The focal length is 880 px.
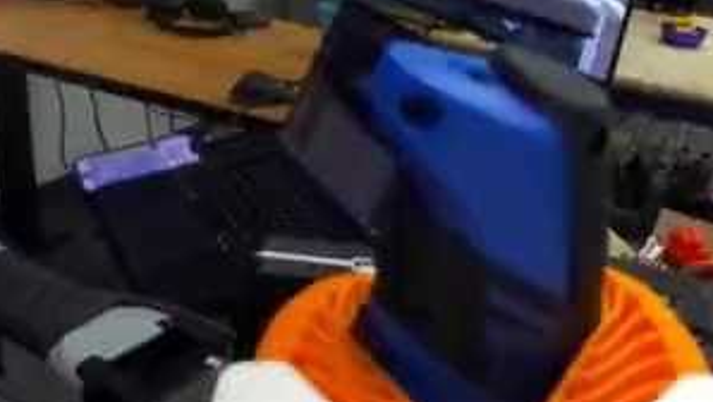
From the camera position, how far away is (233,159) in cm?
113.4

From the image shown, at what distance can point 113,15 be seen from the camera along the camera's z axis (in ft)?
6.970

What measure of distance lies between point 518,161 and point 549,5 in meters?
1.404

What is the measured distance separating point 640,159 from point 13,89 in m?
1.904

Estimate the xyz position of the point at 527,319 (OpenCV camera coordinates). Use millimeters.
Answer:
(30, 21, 152)

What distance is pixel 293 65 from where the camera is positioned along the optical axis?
1.881m

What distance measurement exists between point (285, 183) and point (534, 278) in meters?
0.940

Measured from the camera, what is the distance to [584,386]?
14.0 centimetres

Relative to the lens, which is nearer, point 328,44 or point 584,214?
point 584,214

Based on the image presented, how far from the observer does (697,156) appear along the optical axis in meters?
2.911

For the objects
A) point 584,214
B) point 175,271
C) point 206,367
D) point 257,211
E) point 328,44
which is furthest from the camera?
point 328,44

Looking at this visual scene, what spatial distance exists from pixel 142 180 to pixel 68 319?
654 millimetres

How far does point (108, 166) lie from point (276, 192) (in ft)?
0.718

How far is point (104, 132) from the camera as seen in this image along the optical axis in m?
3.030

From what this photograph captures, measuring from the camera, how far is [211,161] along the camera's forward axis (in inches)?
44.27

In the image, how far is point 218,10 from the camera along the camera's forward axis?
82.06 inches

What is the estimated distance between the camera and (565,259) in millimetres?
148

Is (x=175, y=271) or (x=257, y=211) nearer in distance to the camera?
(x=175, y=271)

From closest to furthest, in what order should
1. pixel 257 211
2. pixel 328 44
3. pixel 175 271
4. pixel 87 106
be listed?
1. pixel 175 271
2. pixel 257 211
3. pixel 328 44
4. pixel 87 106

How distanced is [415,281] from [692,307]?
2.182 feet

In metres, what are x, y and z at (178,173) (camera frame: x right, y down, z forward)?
(-0.213, -0.033, 1.095)

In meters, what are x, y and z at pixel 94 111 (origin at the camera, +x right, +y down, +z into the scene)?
(-0.841, -0.290, 2.974)
